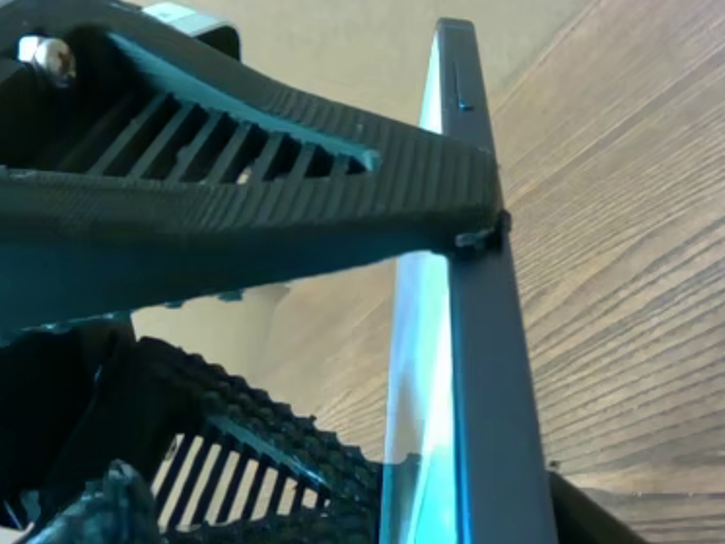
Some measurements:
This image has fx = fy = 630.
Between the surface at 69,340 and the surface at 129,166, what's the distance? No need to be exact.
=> 7 cm.
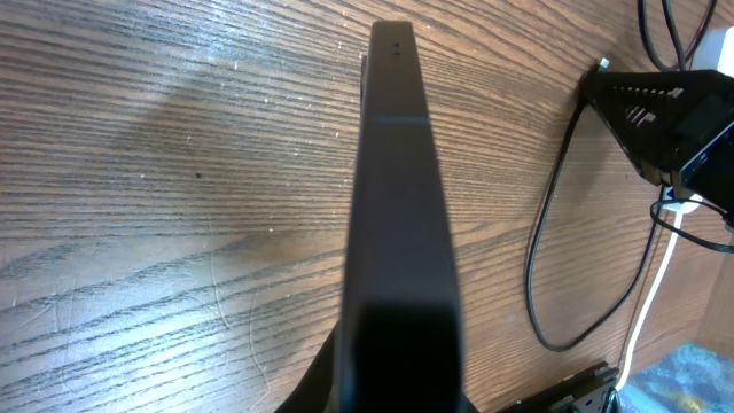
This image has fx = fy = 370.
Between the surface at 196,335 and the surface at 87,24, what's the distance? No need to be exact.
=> 14 cm.
